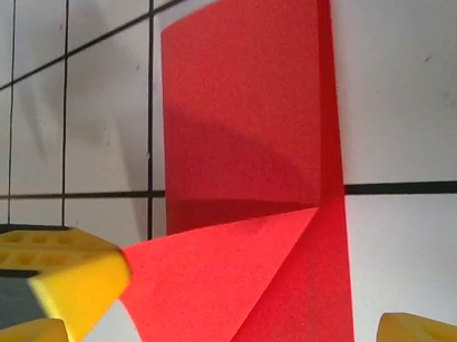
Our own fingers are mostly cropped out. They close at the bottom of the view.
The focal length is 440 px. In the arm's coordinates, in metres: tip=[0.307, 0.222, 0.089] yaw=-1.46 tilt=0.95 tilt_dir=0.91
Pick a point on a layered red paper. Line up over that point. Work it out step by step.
Layered red paper: at (236, 300)
Spot straight below the gripper: (383, 300)
Error right in the image: about -0.063 m
Error up in the image: about -0.005 m
Image right, in the arm's axes = (cos(yaw), sin(yaw)) = (cos(-1.46), sin(-1.46)) = (0.111, -0.994)
Image up, in the arm's axes = (-sin(yaw), cos(yaw)) = (0.994, 0.111)
Move = error right * image right + error up * image up = -0.063 * (0.111, -0.994) + (-0.005) * (0.994, 0.111) = (-0.012, 0.062) m
Target = tip + move = (0.307, 0.222) + (-0.012, 0.062) = (0.295, 0.284) m
Distance to move = sqrt((-0.012)^2 + 0.062^2) = 0.063 m
Lined up before the move (within 0.02 m)? 0.063 >= 0.02, so no
